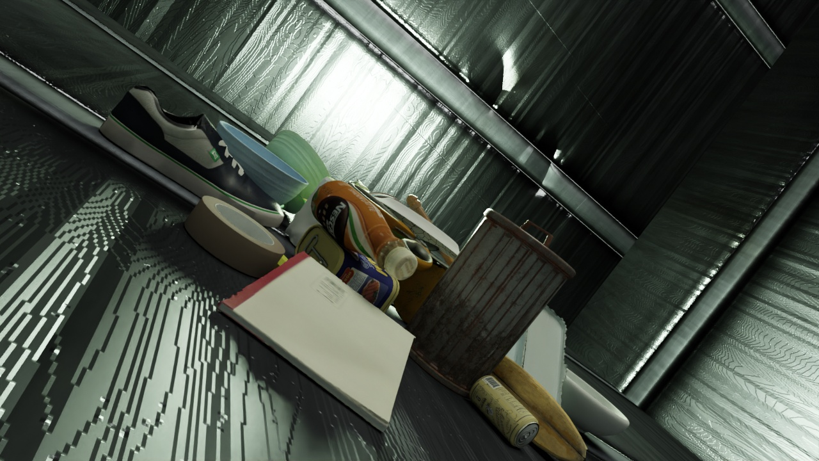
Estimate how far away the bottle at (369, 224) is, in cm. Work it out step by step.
Edge pixels: (319, 185), (410, 276)
True size ≈ 14.7 cm
Apparent size = √((410 - 319)² + (276 - 185)²) = 129 px
Focal length ≈ 590 px
Depth = focal length × true size / apparent size = 590 × 14.7 / 129 = 67.2 cm
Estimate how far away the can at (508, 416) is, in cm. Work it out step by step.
Edge pixels: (475, 382), (532, 440)
True size ≈ 9.1 cm
Apparent size = √((532 - 475)² + (440 - 382)²) = 81 px
Depth = focal length × true size / apparent size = 590 × 9.1 / 81 = 66.3 cm
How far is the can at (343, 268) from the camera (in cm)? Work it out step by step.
Edge pixels: (304, 235), (396, 297)
True size ≈ 13.8 cm
Apparent size = √((396 - 304)² + (297 - 235)²) = 111 px
Depth = focal length × true size / apparent size = 590 × 13.8 / 111 = 73.4 cm
